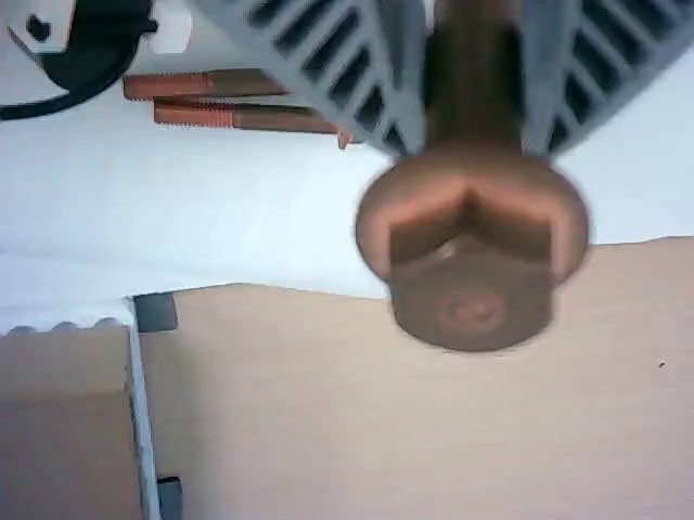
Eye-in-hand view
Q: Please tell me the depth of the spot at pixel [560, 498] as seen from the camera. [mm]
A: 297 millimeters
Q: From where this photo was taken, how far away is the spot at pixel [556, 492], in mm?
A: 298 millimeters
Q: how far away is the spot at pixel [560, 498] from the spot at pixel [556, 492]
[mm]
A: 4 millimeters
